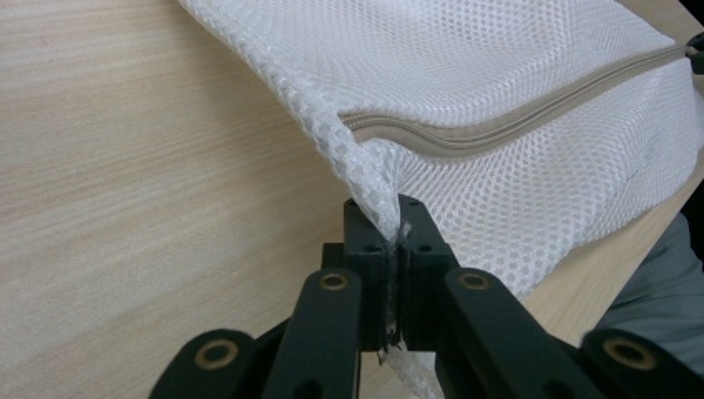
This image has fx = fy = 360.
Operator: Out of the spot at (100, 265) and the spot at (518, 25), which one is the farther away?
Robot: the spot at (518, 25)
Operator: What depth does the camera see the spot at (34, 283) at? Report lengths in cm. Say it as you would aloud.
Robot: ten centimetres
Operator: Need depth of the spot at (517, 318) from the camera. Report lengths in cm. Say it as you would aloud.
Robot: six centimetres
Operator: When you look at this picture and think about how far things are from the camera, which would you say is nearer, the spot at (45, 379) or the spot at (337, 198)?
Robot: the spot at (45, 379)
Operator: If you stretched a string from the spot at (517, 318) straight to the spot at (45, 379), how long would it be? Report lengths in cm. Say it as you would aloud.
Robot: twelve centimetres
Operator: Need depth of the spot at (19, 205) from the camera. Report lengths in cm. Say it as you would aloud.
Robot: eleven centimetres
